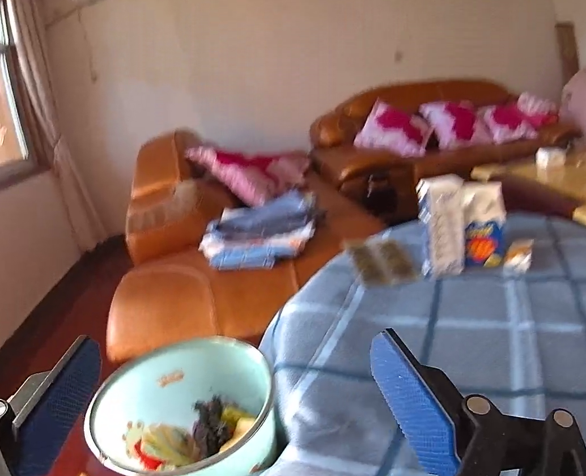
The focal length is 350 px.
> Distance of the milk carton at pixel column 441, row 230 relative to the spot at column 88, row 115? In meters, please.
2.875
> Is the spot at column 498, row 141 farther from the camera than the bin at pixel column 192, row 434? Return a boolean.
True
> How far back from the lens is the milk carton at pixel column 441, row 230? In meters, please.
0.448
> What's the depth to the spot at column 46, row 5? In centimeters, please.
197.0
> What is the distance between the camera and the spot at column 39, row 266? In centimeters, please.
183.3
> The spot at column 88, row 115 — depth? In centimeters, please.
239.9
